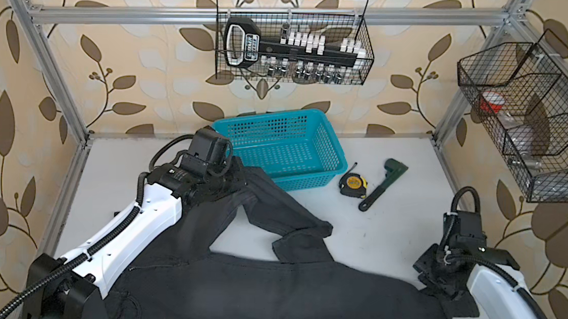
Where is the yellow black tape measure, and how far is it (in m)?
(353, 184), 1.072 m
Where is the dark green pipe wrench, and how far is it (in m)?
(393, 167), 1.128 m
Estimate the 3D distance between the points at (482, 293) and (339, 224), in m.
0.533
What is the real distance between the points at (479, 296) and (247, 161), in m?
0.724
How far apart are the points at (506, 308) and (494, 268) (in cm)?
6.6
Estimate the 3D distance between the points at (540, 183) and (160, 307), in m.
0.797
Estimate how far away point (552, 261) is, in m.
0.835
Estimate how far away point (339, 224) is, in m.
1.081
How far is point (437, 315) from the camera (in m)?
0.833
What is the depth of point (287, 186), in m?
1.050
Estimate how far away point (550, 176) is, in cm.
63.9
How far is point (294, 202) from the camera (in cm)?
86.2
